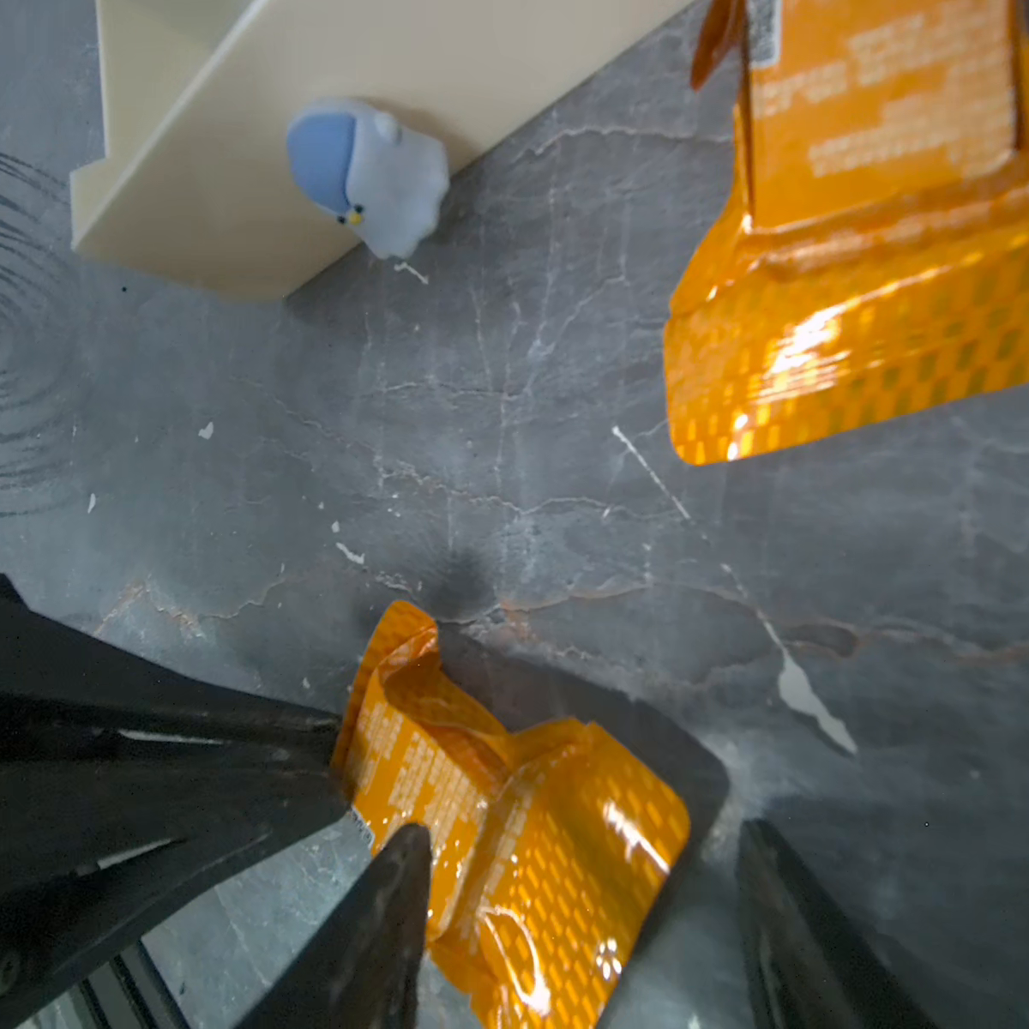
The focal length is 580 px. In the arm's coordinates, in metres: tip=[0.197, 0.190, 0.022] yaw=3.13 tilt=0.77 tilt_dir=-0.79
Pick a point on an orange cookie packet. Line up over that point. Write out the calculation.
Orange cookie packet: at (560, 830)
Going straight down, the gripper lands at: (618, 818)
Error right in the picture ≈ -0.010 m
Error up in the picture ≈ -0.003 m
Picture right, in the arm's axes = (cos(yaw), sin(yaw)) = (cos(3.13), sin(3.13)) = (-1.000, 0.012)
Picture up, in the arm's axes = (-sin(yaw), cos(yaw)) = (-0.012, -1.000)
Move = error right × picture right + error up × picture up = -0.010 × (-1.000, 0.012) + (-0.003) × (-0.012, -1.000) = (0.010, 0.003) m
Target = tip + move = (0.197, 0.190) + (0.010, 0.003) = (0.207, 0.193) m
Distance to move = √(0.010² + 0.003²) = 0.010 m
Lined up before moving (within 0.02 m)? 0.010 < 0.02, so yes
